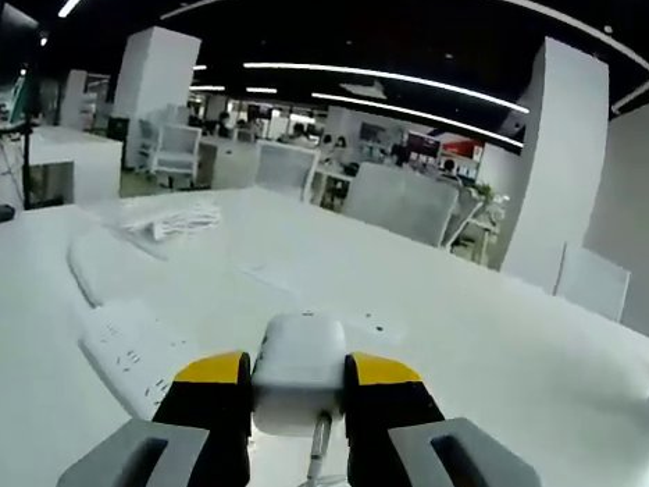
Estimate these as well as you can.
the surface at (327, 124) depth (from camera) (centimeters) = 462.9
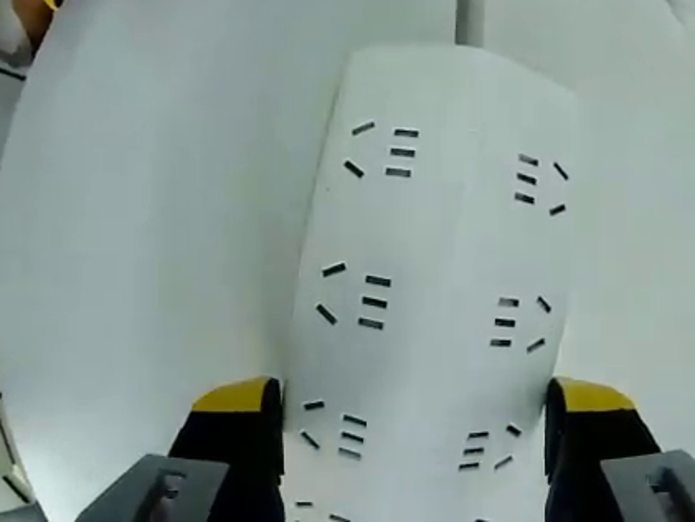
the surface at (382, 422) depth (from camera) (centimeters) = 9.5
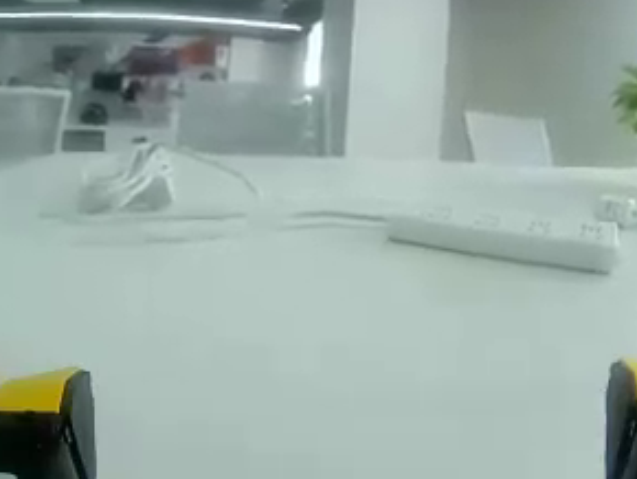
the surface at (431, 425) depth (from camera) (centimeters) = 16.7
